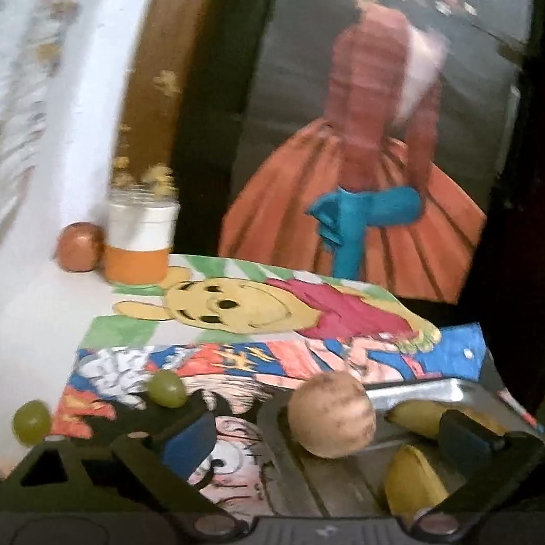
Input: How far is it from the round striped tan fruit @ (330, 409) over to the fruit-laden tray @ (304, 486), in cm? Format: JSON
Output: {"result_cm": 4.5}
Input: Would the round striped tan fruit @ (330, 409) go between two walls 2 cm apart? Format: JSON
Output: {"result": false}
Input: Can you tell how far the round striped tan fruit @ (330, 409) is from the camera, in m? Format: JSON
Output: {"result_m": 0.200}
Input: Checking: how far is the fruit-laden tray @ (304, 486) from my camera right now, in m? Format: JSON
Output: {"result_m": 0.195}
